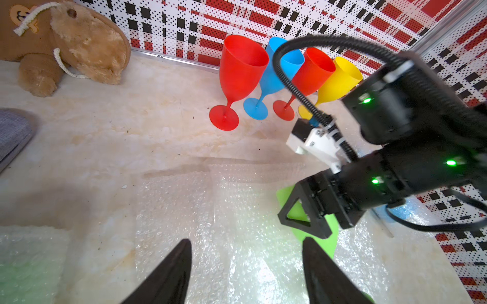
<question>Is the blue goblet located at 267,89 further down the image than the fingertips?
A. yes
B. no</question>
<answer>B</answer>
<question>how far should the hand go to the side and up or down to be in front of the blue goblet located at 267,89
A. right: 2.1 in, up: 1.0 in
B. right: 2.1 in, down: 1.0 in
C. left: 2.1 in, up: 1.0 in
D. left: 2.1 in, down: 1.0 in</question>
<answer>A</answer>
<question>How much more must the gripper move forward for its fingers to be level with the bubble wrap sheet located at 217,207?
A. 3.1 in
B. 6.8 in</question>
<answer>B</answer>
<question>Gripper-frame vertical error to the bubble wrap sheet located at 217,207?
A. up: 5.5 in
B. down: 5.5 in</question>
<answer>B</answer>
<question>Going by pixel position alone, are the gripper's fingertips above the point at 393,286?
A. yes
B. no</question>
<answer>A</answer>
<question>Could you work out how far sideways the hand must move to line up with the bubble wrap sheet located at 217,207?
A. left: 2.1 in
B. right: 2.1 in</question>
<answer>A</answer>
